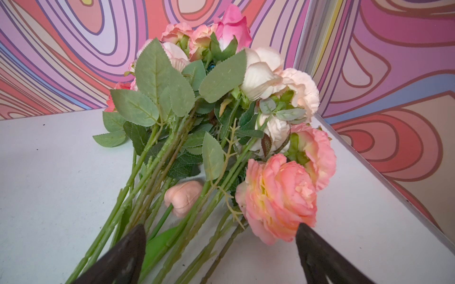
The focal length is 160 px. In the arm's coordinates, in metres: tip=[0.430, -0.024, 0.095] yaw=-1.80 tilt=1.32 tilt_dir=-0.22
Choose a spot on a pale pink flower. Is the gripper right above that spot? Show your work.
Pale pink flower: at (313, 138)
Where the gripper would land: (220, 270)
Offset right in the picture ~ 0.095 m
Offset up in the picture ~ 0.080 m
Picture right, in the arm's axes = (cos(yaw), sin(yaw)) = (cos(-1.80), sin(-1.80)) = (-0.227, -0.974)
Picture up, in the arm's axes = (-sin(yaw), cos(yaw)) = (0.974, -0.227)
Move = offset right * picture right + offset up * picture up = 0.095 * (-0.227, -0.974) + 0.080 * (0.974, -0.227) = (0.056, -0.111) m
New position = tip + move = (0.430, -0.024) + (0.056, -0.111) = (0.486, -0.135) m
Length of the move = sqrt(0.056**2 + (-0.111)**2) = 0.124 m
Lined up (within 0.02 m)? 0.124 >= 0.02, so no
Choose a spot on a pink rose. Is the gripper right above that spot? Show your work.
Pink rose: at (275, 194)
Where the gripper would land: (220, 270)
Offset right in the picture ~ 0.043 m
Offset up in the picture ~ 0.026 m
Picture right, in the arm's axes = (cos(yaw), sin(yaw)) = (cos(-1.80), sin(-1.80)) = (-0.227, -0.974)
Picture up, in the arm's axes = (-sin(yaw), cos(yaw)) = (0.974, -0.227)
Move = offset right * picture right + offset up * picture up = 0.043 * (-0.227, -0.974) + 0.026 * (0.974, -0.227) = (0.016, -0.048) m
New position = tip + move = (0.430, -0.024) + (0.016, -0.048) = (0.446, -0.072) m
Length of the move = sqrt(0.016**2 + (-0.048)**2) = 0.051 m
Lined up (within 0.02 m)? 0.051 >= 0.02, so no
